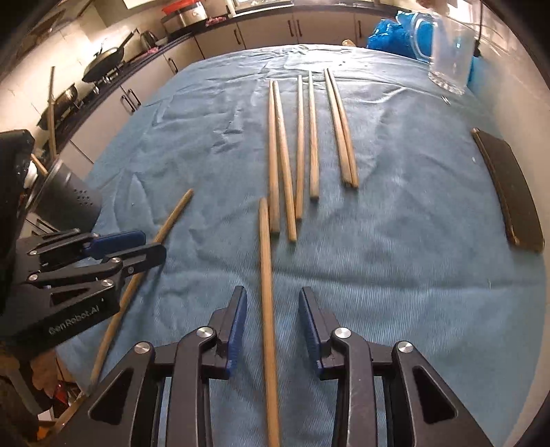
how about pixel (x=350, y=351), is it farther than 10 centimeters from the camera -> no
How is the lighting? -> Bright and fairly even
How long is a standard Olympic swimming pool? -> It is 50 metres long.
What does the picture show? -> Black robot grippers reach over a blue-grey cloth-covered table with several thin wooden sticks on it, in what looks like a kitchen.
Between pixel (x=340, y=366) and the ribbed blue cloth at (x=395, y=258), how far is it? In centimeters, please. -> 9.1 centimeters
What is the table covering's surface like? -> It is wrinkled, with creases and small ripples across it.
